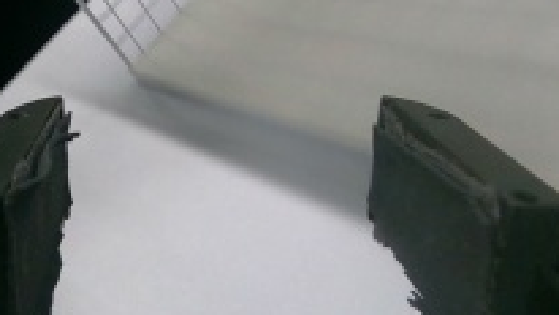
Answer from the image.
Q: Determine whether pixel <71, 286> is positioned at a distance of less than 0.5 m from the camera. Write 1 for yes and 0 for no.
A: 1
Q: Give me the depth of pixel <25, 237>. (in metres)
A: Maybe 0.076 m.
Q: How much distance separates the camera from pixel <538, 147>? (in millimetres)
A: Close to 288 mm.
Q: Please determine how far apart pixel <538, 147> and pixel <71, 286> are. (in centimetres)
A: Straight line: 27.2 cm.
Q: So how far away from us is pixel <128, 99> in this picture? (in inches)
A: Roughly 18.3 in from the viewpoint.
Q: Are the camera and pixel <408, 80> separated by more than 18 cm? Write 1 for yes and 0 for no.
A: 1
